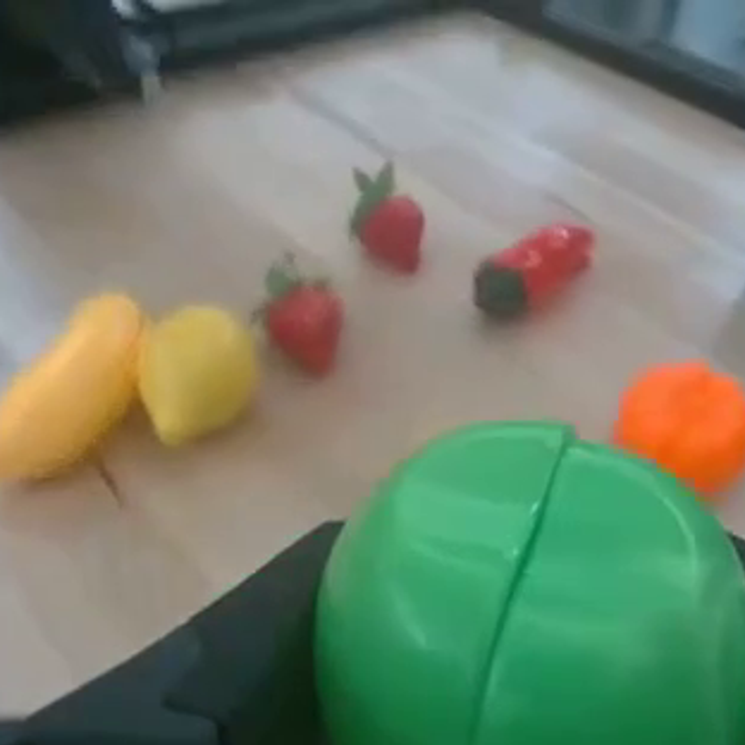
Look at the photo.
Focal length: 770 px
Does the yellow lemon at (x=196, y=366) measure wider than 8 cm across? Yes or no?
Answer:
No
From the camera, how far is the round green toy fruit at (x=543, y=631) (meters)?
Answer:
Approximately 0.070 m
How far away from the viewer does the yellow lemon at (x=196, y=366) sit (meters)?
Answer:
Approximately 0.284 m
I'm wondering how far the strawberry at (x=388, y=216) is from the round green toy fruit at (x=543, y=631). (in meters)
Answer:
Approximately 0.343 m
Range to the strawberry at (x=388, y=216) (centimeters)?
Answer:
Approximately 38.6 cm
